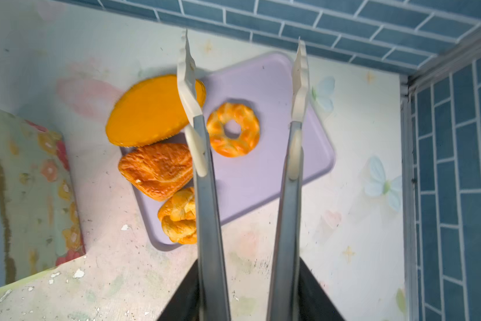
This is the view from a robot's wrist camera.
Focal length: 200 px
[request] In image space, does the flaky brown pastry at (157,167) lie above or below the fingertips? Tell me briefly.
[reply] The flaky brown pastry at (157,167) appears above the fingertips in the photo.
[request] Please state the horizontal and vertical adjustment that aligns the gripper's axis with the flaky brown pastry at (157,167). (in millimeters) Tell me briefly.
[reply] You'd move 139 millimetres left and 70 millimetres down.
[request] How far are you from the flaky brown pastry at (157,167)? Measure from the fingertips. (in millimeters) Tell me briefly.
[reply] Approximately 264 millimetres.
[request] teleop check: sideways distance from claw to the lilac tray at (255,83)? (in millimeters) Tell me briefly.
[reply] My estimate is 26 millimetres right.
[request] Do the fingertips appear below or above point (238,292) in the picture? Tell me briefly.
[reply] The fingertips appear above point (238,292) in the picture.
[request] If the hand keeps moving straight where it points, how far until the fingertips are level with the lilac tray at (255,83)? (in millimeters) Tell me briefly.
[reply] Roughly 385 millimetres ahead of the tips.
